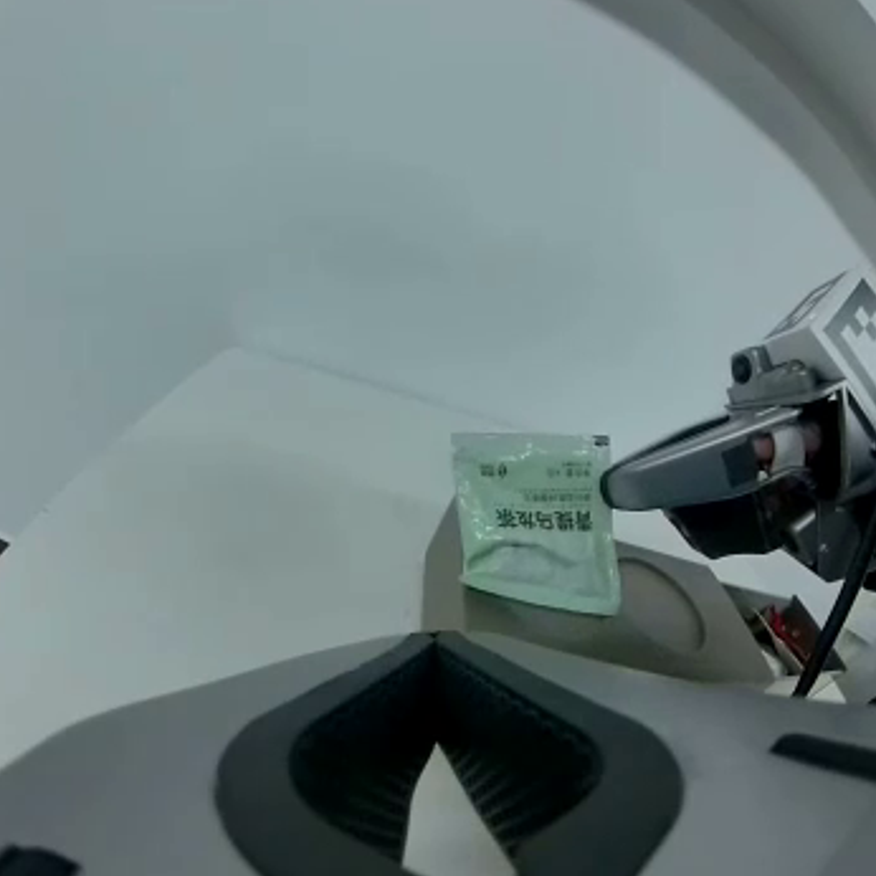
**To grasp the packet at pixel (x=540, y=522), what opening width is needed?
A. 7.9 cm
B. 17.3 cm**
A

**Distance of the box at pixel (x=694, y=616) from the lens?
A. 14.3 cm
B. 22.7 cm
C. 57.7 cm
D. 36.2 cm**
B

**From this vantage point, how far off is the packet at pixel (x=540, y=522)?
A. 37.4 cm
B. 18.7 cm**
B

